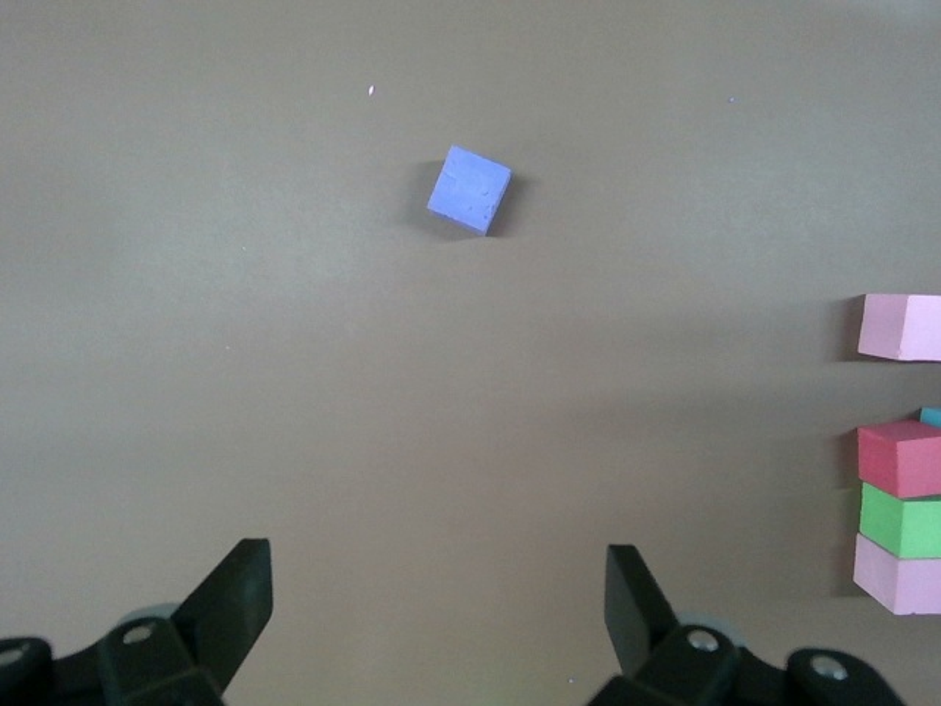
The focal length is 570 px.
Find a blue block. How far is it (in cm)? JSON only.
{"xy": [468, 191], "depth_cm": 52.6}
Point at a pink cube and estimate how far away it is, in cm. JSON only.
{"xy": [900, 452], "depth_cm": 56.1}
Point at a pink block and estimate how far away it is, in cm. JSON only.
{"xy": [903, 584], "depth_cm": 58.1}
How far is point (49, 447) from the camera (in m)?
0.625
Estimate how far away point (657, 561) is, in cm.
64.0
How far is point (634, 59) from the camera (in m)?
0.565
